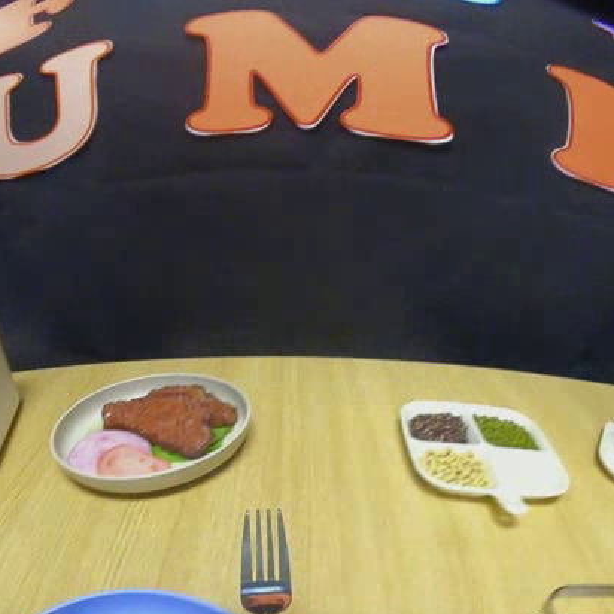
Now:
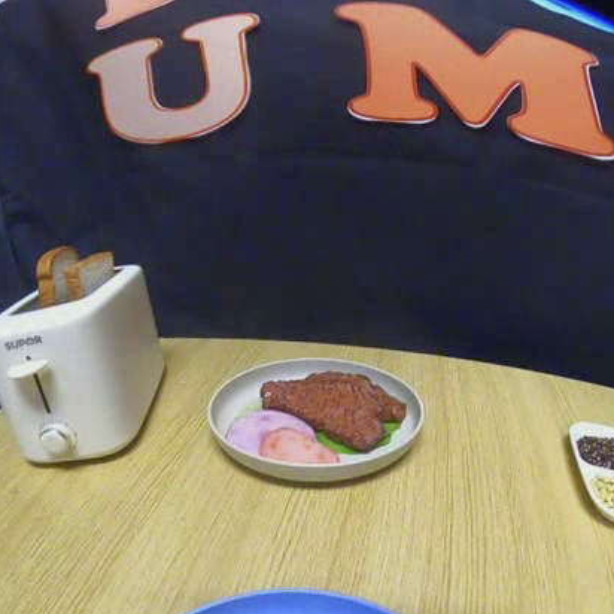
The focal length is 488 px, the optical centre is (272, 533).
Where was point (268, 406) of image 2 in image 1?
[109, 426]
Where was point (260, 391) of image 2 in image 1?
[101, 413]
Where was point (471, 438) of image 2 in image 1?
[303, 431]
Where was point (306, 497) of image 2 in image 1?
[141, 506]
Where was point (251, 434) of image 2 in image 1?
[90, 455]
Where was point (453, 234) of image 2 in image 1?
[288, 238]
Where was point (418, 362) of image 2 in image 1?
[259, 365]
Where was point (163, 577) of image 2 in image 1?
[15, 594]
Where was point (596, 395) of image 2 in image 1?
[438, 374]
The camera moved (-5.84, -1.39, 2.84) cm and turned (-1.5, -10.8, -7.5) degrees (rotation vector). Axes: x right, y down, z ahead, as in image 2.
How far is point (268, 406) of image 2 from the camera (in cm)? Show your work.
In image 1: (109, 426)
Lens distortion: too large to triangulate
Depth: about 47.9 cm
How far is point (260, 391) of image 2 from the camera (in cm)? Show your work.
In image 1: (101, 413)
Lens distortion: too large to triangulate
Depth: about 51.0 cm
